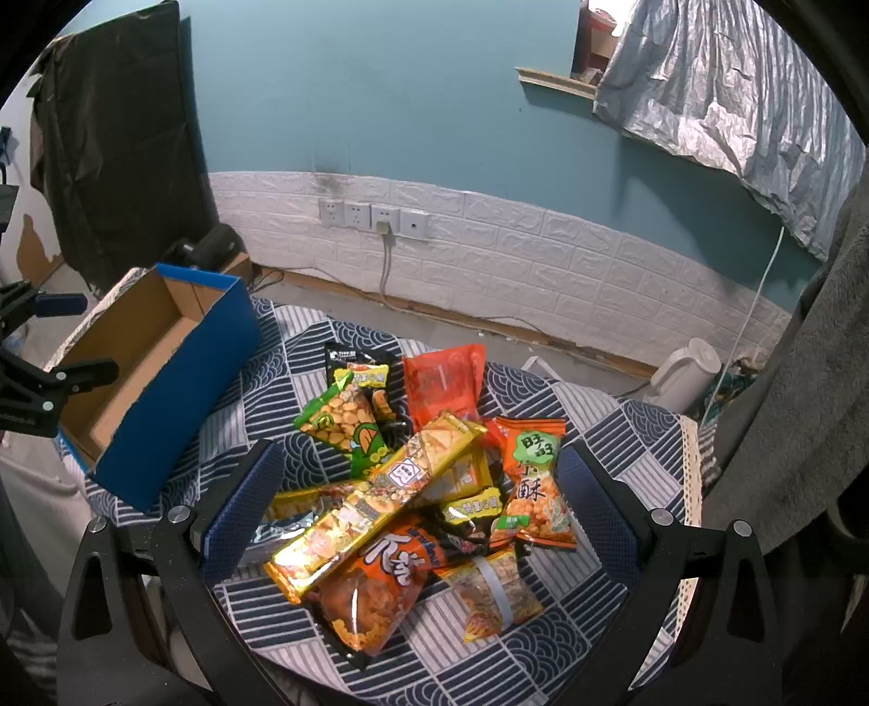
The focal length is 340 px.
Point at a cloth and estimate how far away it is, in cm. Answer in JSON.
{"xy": [644, 445], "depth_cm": 36.0}
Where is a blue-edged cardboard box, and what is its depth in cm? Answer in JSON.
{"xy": [170, 383], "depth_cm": 28.8}
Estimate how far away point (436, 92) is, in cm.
57.9
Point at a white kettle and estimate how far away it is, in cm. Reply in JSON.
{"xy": [680, 380], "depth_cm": 68.5}
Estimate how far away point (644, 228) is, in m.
0.625
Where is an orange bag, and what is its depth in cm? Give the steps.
Position in the image: (441, 380)
Edge pixels: (406, 393), (482, 381)
Size in pixels = √((482 − 406)² + (393 − 381)²) = 77 px
Real size ≈ 9.1 cm
Distance = focal length × real size ÷ size in pixels = 340 × 9.1 ÷ 77 = 40.2 cm
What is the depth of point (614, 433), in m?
0.373
